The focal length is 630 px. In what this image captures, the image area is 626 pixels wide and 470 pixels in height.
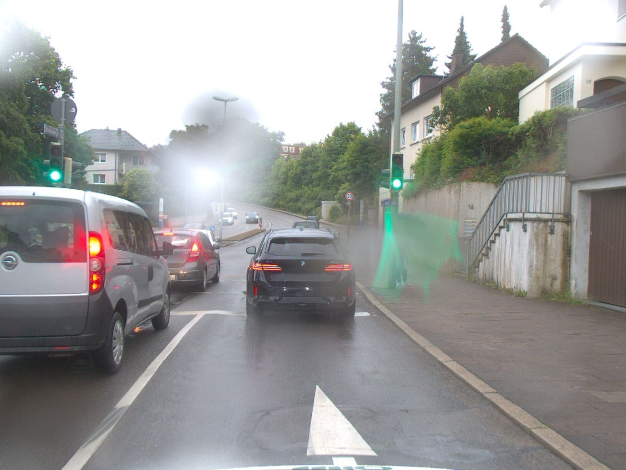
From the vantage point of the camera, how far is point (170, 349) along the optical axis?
307 inches

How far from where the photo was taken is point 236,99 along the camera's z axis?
4693cm

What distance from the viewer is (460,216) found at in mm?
18925

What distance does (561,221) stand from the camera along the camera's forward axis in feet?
42.2

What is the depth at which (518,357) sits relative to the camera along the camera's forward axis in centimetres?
754

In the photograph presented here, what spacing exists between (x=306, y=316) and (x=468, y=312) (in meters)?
3.23

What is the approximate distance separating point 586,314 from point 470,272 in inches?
266

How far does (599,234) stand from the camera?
42.1 ft

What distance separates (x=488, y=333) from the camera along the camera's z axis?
361 inches

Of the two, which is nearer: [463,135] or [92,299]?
[92,299]

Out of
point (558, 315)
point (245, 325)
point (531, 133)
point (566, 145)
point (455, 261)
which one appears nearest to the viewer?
point (245, 325)

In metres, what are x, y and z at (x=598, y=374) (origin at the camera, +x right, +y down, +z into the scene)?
(2.97, 1.39, 6.62)

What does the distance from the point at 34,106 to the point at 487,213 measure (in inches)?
2026

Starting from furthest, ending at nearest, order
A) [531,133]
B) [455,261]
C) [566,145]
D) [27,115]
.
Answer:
[27,115]
[455,261]
[531,133]
[566,145]

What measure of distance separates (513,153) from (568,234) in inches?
262

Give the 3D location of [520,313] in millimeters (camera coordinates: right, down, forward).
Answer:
(3621, 1305, 11069)

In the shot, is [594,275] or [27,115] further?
[27,115]

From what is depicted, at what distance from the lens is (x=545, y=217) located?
13.4 meters

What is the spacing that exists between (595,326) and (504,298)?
11.8ft

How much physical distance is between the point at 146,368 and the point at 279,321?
333 centimetres

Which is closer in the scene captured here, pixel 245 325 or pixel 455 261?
pixel 245 325

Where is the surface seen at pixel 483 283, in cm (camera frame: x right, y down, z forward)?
(444, 121, 1645)

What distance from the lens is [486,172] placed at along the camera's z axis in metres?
19.3
